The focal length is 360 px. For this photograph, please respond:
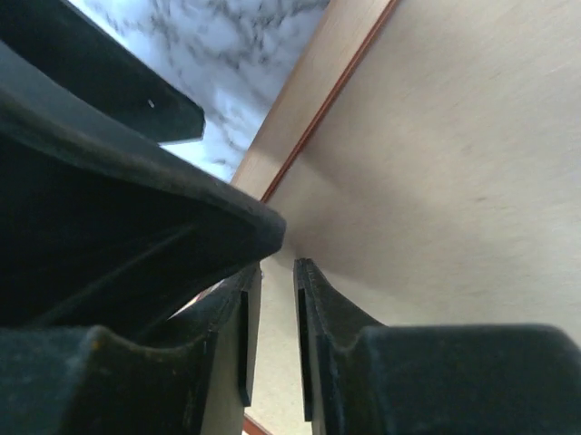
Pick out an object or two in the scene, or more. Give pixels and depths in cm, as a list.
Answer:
- backing board (454, 136): 11.3 cm

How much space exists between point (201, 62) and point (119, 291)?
0.10m

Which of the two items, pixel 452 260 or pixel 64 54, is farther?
pixel 452 260

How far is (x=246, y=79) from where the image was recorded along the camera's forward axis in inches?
5.54

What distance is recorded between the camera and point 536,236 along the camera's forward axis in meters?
0.12

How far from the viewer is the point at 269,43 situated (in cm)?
13.1

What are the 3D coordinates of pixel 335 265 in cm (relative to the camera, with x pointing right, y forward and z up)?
(1.8, 15.5, -2.0)

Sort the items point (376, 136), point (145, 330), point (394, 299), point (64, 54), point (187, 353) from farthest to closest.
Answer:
point (394, 299) > point (376, 136) > point (64, 54) > point (145, 330) > point (187, 353)

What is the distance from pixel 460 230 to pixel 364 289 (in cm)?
4.8

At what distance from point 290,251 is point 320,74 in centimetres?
7.8

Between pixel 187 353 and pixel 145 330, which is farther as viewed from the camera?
pixel 145 330

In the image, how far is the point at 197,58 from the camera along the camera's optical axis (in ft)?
0.48

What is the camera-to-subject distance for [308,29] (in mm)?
123

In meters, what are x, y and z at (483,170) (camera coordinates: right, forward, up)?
(0.062, 0.114, 0.016)

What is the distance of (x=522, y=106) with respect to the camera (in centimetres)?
10.3

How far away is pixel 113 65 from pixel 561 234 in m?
0.15

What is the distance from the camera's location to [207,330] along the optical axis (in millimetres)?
76

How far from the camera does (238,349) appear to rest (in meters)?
0.10
